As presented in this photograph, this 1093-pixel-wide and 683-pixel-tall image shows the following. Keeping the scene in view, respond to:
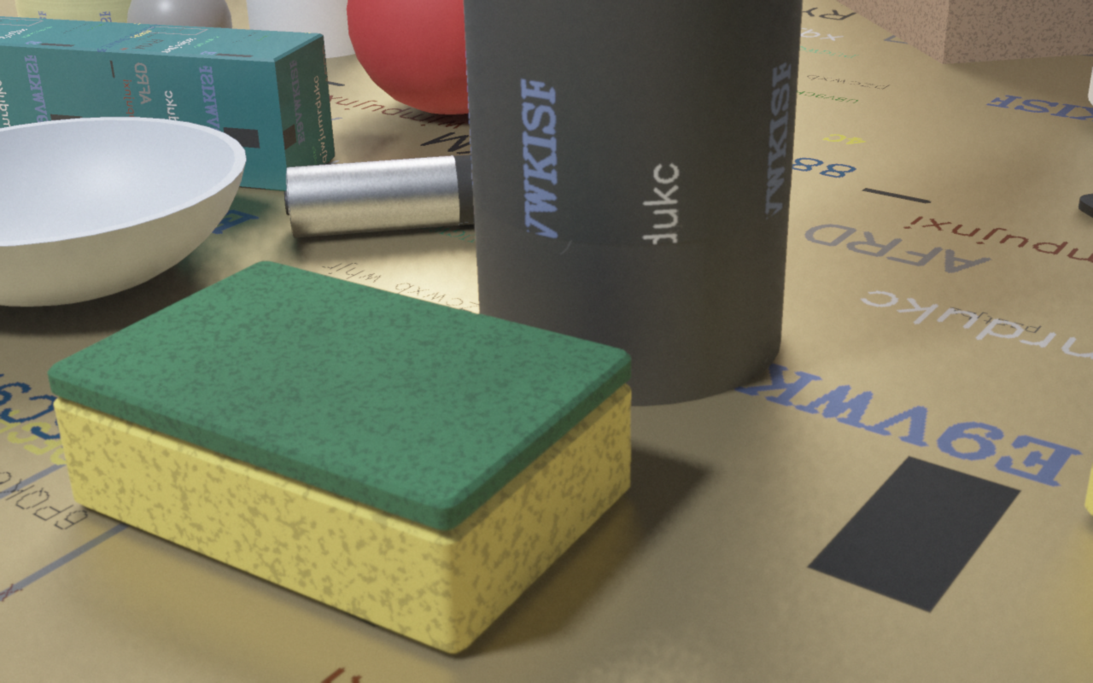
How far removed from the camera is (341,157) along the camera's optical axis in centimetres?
47.2

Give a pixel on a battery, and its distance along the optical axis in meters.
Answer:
[379, 195], 0.395 meters

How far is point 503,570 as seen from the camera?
0.769 ft

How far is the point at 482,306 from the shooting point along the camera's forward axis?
1.070 ft

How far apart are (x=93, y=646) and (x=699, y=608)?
107 mm

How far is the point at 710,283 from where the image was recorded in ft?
0.98

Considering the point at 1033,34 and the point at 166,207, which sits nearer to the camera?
the point at 166,207

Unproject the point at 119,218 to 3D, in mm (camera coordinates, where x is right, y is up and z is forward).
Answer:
(-130, 37, 409)

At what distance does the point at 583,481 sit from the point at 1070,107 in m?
0.34

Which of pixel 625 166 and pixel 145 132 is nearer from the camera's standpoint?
pixel 625 166

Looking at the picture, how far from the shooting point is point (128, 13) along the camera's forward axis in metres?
0.56

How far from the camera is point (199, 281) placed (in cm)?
37.7

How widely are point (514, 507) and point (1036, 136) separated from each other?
1.046 feet

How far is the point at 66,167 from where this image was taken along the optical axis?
41.6 centimetres

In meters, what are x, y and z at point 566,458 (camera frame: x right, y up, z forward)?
(0.004, -0.022, 0.246)

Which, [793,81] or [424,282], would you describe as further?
[424,282]

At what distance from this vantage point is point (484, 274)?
31.9 centimetres

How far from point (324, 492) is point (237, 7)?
0.52 metres
